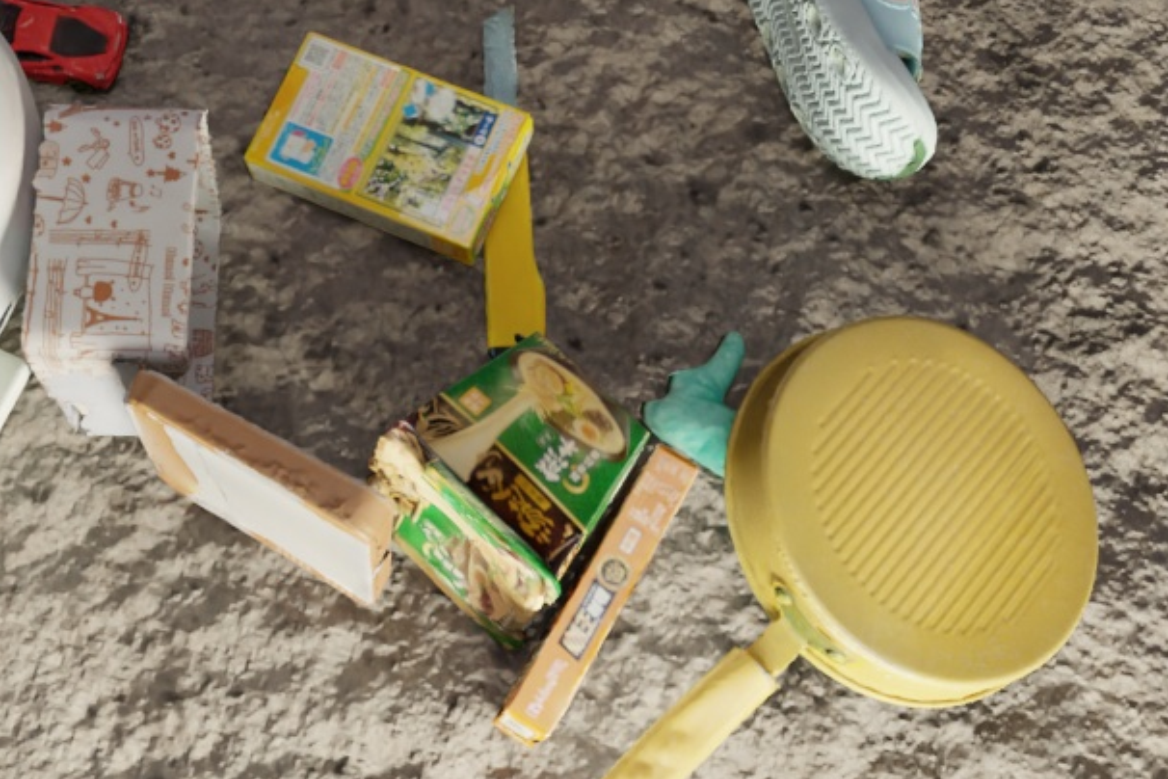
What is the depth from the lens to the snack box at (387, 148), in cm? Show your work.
Edges: (273, 99), (508, 192)
Real span parallel to the image plane ≈ 14.1 cm
Apparent span = √((508 - 273)² + (192 - 99)²) = 253 px
Focal length ≈ 1770 px
Depth = focal length × real span / apparent span = 1770 × 14.1 / 253 = 98.6 cm
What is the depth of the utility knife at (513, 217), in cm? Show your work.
Edges: (504, 7), (515, 342)
Real span parallel to the image plane ≈ 18.9 cm
Apparent span = √((515 - 504)² + (342 - 7)²) = 335 px
Depth = focal length × real span / apparent span = 1770 × 18.9 / 335 = 99.9 cm
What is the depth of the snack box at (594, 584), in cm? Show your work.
Edges: (681, 456), (516, 738)
Real span parallel to the image plane ≈ 16.3 cm
Apparent span = √((681 - 516)² + (738 - 456)²) = 327 px
Depth = focal length × real span / apparent span = 1770 × 16.3 / 327 = 88.2 cm
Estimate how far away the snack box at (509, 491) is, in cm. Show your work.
Edges: (592, 385), (423, 573)
Real span parallel to the image plane ≈ 12.8 cm
Apparent span = √((592 - 423)² + (573 - 385)²) = 253 px
Depth = focal length × real span / apparent span = 1770 × 12.8 / 253 = 89.5 cm
